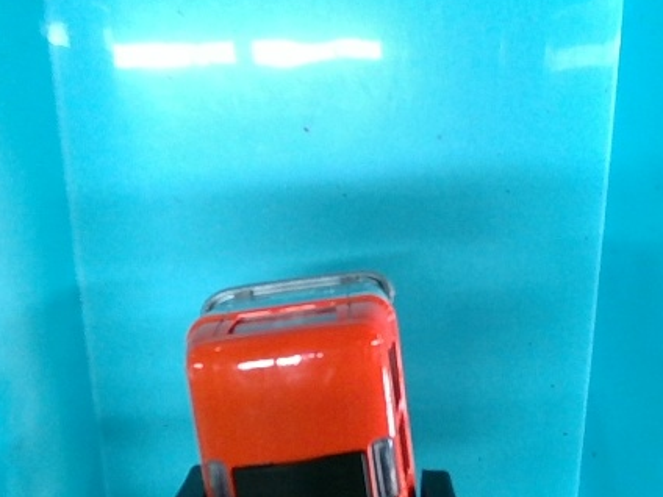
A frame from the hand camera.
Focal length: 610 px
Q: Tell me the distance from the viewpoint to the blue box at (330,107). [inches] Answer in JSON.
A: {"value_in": 9.3}
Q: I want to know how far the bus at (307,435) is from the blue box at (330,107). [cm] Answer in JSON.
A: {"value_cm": 14.8}
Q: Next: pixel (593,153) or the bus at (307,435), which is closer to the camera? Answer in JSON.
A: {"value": "bus at (307,435)"}
